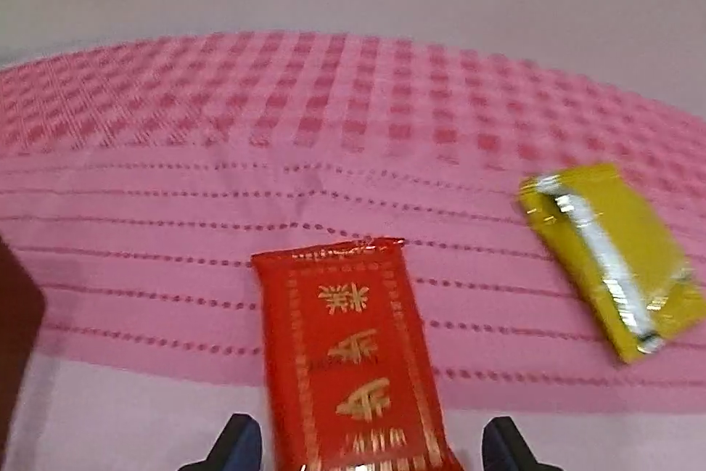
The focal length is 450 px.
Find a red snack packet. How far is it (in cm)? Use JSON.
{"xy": [360, 382], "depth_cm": 14.0}
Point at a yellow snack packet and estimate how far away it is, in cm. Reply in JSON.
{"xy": [613, 255], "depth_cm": 17.9}
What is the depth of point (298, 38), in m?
0.31
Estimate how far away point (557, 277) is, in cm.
18.8
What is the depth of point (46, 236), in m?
0.18
